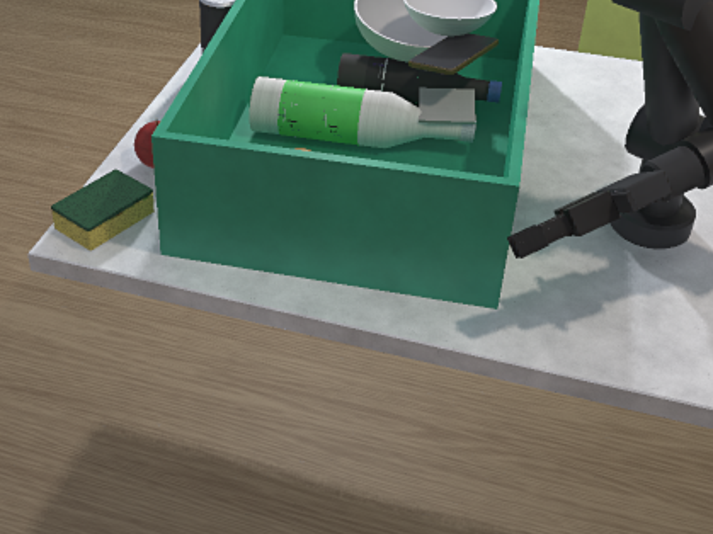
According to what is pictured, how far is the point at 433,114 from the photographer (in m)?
1.415

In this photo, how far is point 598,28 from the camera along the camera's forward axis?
105.05 inches

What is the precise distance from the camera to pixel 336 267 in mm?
1218

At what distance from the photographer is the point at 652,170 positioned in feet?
3.659

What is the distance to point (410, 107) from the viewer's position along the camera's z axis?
1.416m

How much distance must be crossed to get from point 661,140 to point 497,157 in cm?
26.5

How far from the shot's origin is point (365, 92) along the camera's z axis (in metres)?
1.418

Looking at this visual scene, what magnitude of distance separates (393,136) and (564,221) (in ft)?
1.235

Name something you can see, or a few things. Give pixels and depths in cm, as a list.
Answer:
- bottle [405,79]: 150.8 cm
- phone [453,53]: 141.8 cm
- bowl [451,7]: 152.8 cm
- tile [446,106]: 142.9 cm

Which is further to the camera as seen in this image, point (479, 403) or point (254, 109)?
point (479, 403)

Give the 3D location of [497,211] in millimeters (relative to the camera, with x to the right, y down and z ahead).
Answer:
(147, -59, 1130)

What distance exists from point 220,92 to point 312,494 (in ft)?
2.427

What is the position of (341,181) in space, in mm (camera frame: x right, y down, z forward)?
(-17, -93, 1140)

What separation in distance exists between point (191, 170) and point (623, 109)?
27.72 inches

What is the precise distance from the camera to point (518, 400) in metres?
1.970

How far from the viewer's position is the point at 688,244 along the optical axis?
4.350 ft
